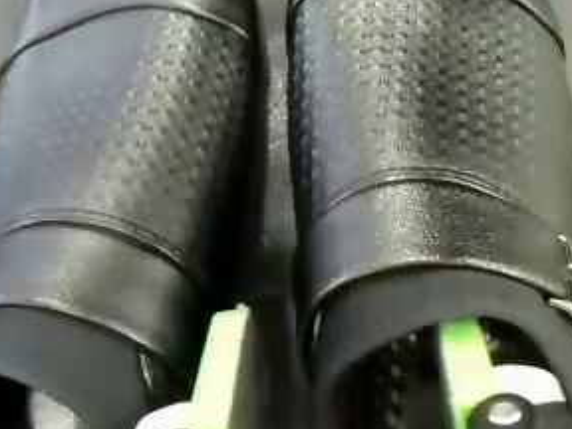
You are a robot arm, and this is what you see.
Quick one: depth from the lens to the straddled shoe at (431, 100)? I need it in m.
0.15 m
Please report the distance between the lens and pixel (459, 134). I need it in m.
0.15 m
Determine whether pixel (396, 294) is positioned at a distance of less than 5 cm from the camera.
no
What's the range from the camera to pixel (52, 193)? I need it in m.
0.16 m
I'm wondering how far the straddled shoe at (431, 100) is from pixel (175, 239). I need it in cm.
7 cm
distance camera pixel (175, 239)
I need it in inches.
6 in
